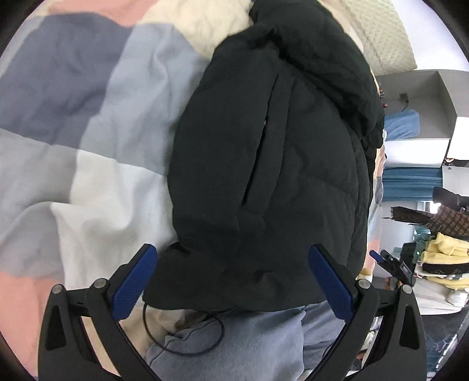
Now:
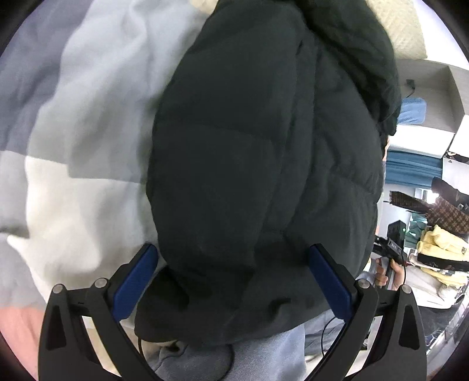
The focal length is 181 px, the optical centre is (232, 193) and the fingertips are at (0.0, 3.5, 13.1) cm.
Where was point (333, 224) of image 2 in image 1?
[306, 212]
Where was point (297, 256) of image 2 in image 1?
[276, 235]
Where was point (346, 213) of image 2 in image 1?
[318, 204]
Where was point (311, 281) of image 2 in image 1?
[289, 257]
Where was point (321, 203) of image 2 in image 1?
[292, 196]
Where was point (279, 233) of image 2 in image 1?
[259, 215]
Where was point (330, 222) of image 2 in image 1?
[303, 210]
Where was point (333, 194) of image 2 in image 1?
[304, 188]
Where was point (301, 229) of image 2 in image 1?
[277, 215]
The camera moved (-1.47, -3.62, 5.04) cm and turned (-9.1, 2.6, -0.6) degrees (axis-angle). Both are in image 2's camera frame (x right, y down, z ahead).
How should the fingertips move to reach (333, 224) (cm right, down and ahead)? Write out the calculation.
Match in image 1: (306, 212)
Lens distortion: too large to triangulate
Depth by eye: about 12.2 cm
Right of the camera: about 7.8 cm
Down from the camera: about 2.4 cm
From the fingertips = (right, down, depth) - fingertips = (7.8, 2.4, 12.2) - (0.0, 3.5, 13.1) = (7.8, -1.1, -0.9) cm
Between the fingers? no
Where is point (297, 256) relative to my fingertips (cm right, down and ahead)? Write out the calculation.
Match in image 1: (276, 235)
Lens distortion: too large to triangulate
Depth by eye: about 11.1 cm
Right of the camera: about 4.4 cm
Down from the camera: about 4.3 cm
From the fingertips = (right, down, depth) - fingertips = (4.4, 4.3, 11.1) - (0.0, 3.5, 13.1) = (4.4, 0.8, -2.0) cm
Between the fingers? maybe
